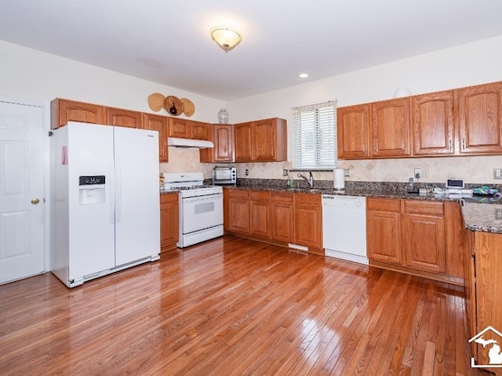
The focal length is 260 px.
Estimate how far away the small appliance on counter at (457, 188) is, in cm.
300.2
